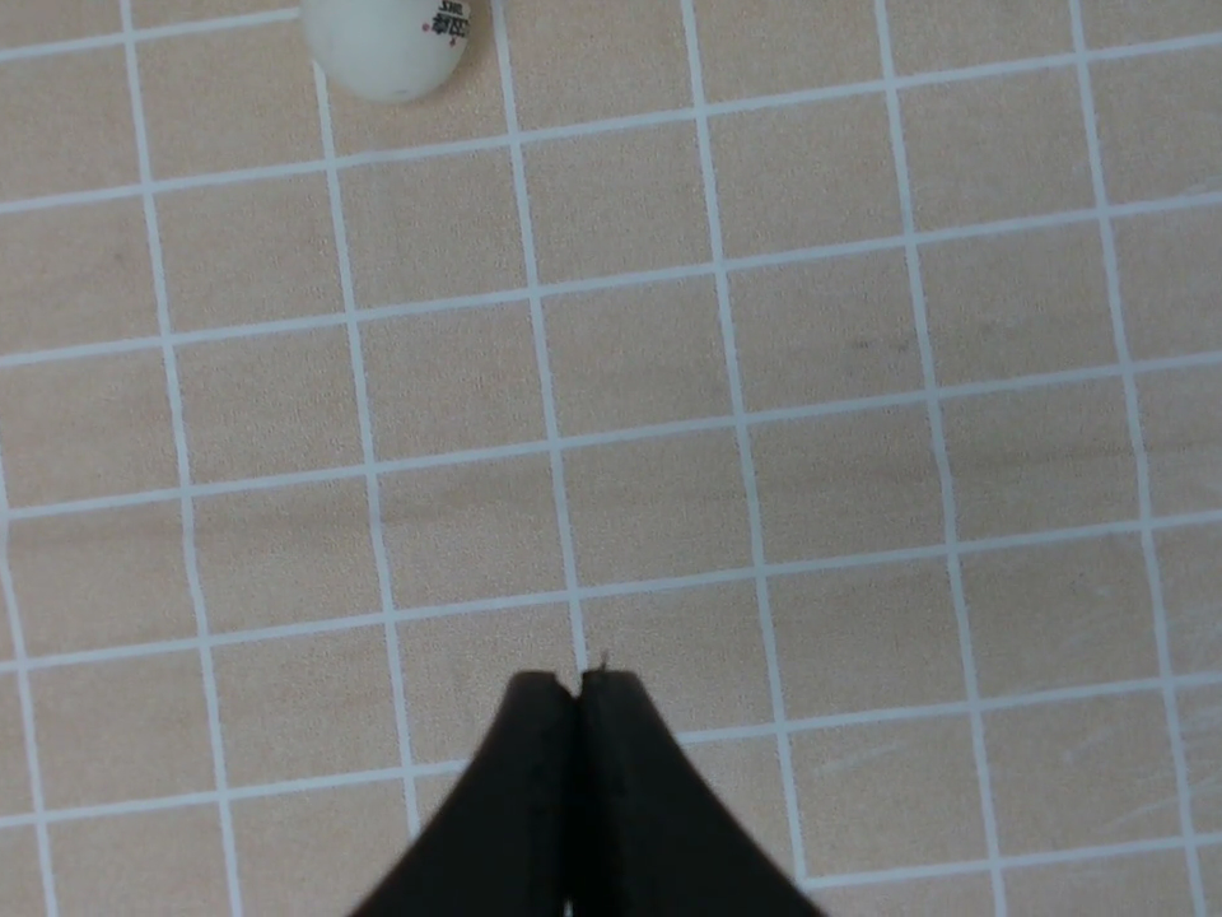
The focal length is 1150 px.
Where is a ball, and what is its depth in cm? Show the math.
Location: (383, 42)
Endpoints: (311, 51), (463, 51)
Size in pixels = 463 - 311 = 152 px
Physical size ≈ 3.6 cm
Depth = focal length · physical size / size in pixels = 1150 · 3.6 / 152 = 27.2 cm
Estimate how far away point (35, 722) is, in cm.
29.6
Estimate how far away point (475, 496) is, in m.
0.294
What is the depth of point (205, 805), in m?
0.294
